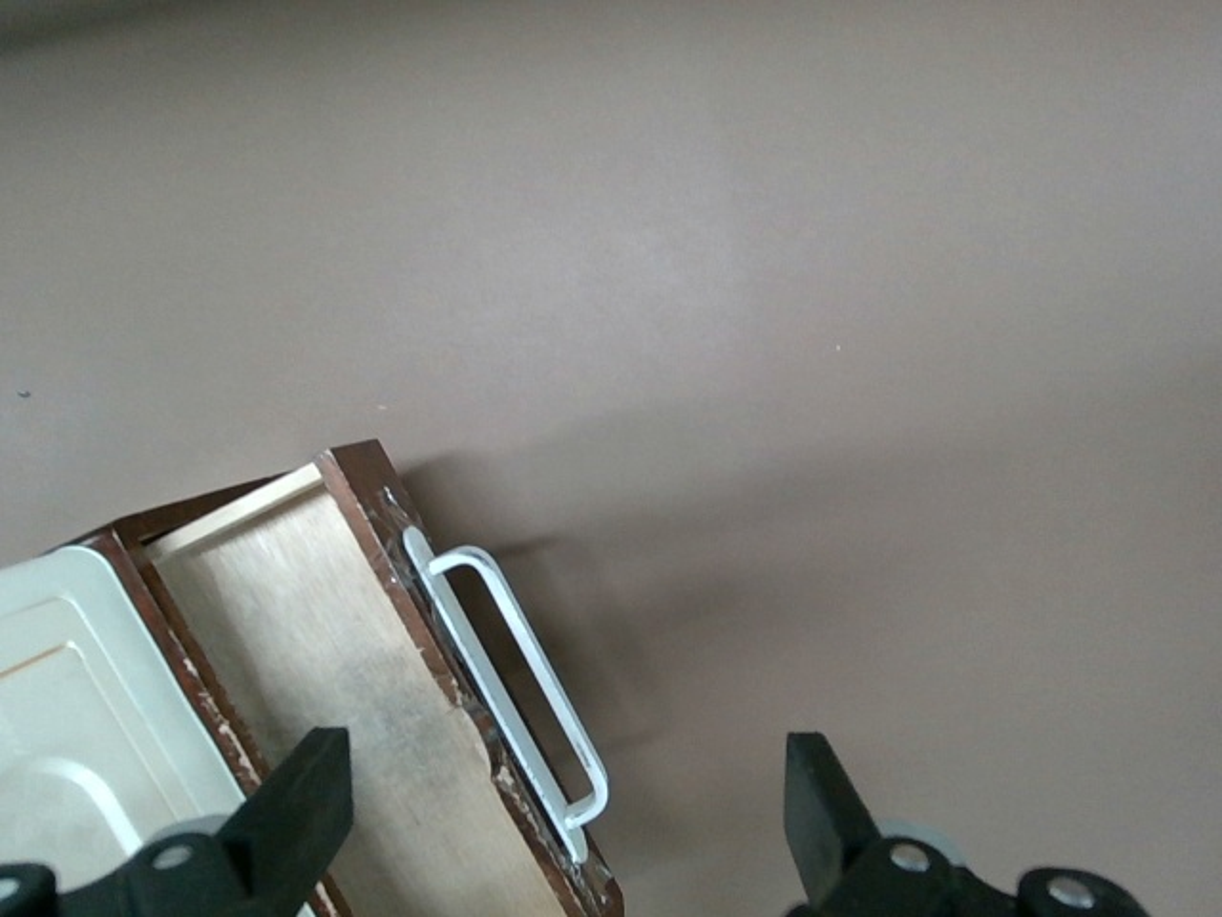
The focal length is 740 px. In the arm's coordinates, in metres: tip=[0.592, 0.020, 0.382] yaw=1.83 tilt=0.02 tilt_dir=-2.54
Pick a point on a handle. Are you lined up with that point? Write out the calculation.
Handle: pixel (566, 812)
Spot straight below the gripper: (600, 463)
Error right in the picture ≈ -0.017 m
Error up in the picture ≈ -0.161 m
Picture right, in the arm's axes = (cos(yaw), sin(yaw)) = (cos(1.83), sin(1.83)) = (-0.256, 0.967)
Picture up, in the arm's axes = (-sin(yaw), cos(yaw)) = (-0.967, -0.256)
Move = error right × picture right + error up × picture up = -0.017 × (-0.256, 0.967) + (-0.161) × (-0.967, -0.256) = (0.160, 0.025) m
New position = tip + move = (0.592, 0.020) + (0.160, 0.025) = (0.752, 0.045) m
Length of the move = √(0.160² + 0.025²) = 0.162 m
Lined up (within 0.02 m)? 0.162 ≥ 0.02, so no
